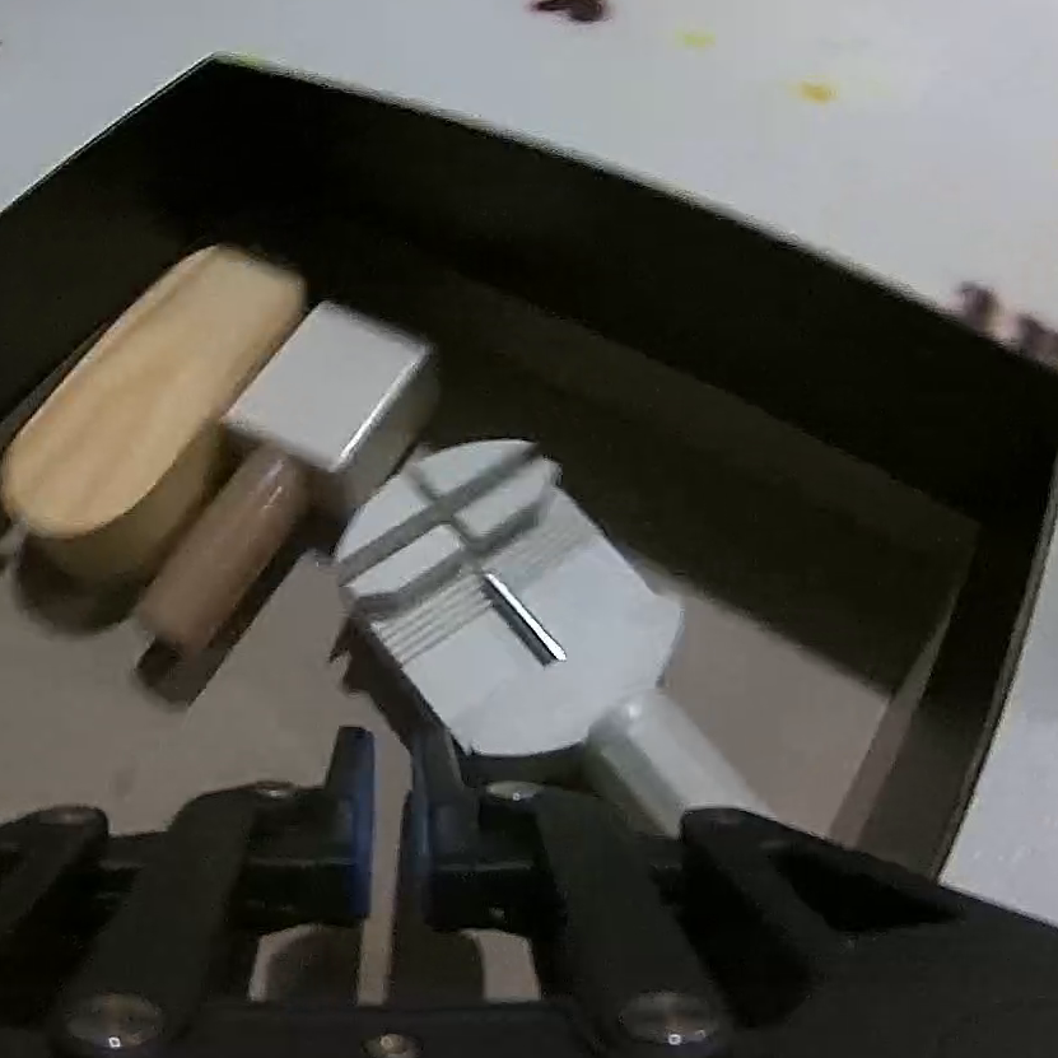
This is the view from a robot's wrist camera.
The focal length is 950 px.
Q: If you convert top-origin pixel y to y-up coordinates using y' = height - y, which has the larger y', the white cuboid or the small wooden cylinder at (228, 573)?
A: the white cuboid
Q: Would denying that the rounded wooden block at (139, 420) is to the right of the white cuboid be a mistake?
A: no
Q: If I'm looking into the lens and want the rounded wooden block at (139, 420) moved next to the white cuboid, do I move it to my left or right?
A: left
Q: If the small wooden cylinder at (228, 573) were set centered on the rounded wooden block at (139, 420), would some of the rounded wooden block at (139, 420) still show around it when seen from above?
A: yes
